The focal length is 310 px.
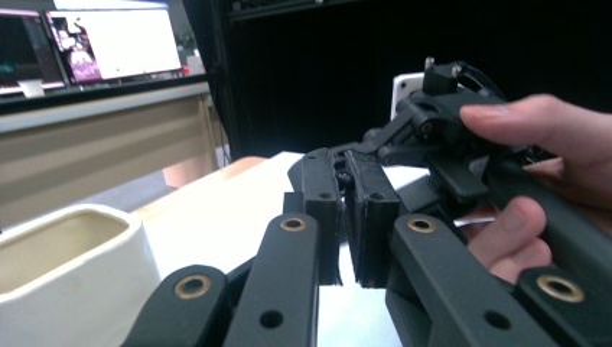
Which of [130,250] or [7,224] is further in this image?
[7,224]

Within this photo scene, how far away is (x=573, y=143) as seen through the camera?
0.139 m

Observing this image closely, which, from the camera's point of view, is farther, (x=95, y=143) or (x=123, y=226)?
(x=95, y=143)

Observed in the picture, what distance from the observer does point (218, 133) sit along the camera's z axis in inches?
73.23

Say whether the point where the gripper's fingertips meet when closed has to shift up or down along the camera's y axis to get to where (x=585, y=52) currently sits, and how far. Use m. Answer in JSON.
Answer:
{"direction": "up", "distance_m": 0.310}

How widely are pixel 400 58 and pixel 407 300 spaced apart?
3.678 ft

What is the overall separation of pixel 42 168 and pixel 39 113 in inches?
8.88

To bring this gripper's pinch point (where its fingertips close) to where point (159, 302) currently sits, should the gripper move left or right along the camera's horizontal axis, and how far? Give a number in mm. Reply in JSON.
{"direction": "left", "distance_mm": 35}

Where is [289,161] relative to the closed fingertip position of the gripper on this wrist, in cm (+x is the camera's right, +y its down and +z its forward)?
(-4.1, -2.5, 47.2)

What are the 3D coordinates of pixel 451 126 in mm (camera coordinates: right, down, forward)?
(72, -23, 156)

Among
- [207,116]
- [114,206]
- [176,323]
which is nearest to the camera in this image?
[176,323]

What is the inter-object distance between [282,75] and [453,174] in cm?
127.9

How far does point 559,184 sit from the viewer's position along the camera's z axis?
6.71 inches

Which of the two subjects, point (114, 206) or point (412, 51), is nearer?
point (412, 51)

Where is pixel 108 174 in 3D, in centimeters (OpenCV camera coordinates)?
(-91.3, 0.3, 144.2)

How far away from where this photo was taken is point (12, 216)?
1.188m

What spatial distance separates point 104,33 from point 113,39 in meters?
0.046

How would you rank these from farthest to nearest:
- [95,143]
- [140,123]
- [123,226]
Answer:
[140,123]
[95,143]
[123,226]

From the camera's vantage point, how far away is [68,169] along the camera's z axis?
1.307 m

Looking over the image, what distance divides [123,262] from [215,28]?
137.3 centimetres

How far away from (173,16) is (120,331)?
216.3cm

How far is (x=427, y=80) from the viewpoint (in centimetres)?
20.5

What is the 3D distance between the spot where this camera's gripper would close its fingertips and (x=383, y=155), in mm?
60

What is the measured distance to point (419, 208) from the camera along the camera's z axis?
0.607ft

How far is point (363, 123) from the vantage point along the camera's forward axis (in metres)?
1.222

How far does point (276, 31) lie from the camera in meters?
1.290

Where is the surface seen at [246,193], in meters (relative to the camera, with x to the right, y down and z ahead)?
(-0.091, 0.029, 0.476)
